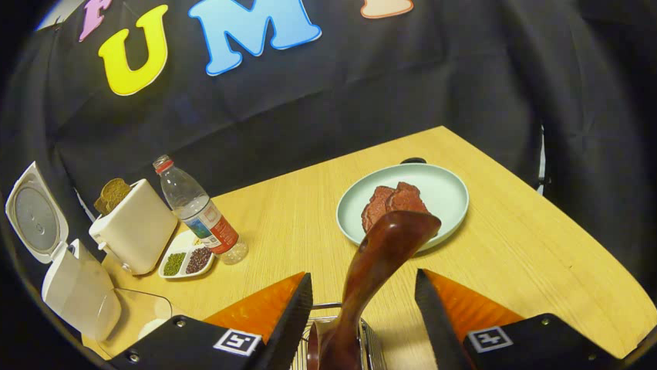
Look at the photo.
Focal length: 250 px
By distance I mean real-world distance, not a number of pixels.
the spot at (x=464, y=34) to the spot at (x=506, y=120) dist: 12.7 inches
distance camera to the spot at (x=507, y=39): 17.2 inches
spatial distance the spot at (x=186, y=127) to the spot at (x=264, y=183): 14.6 inches
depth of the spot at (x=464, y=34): 20.0 inches
